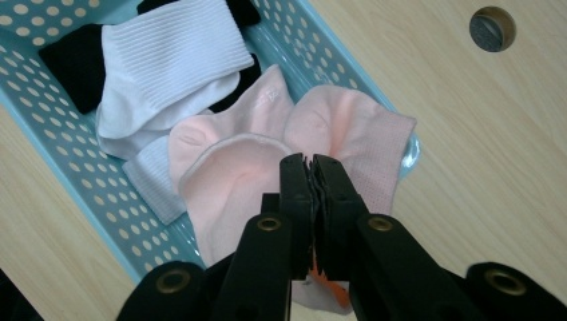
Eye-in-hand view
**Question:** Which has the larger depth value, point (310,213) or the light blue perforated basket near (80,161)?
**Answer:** The light blue perforated basket near (80,161)

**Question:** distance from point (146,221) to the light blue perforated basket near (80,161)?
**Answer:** About 6.8cm

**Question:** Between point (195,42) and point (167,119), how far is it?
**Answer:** About 7.2cm

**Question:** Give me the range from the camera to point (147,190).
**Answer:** About 25.8cm

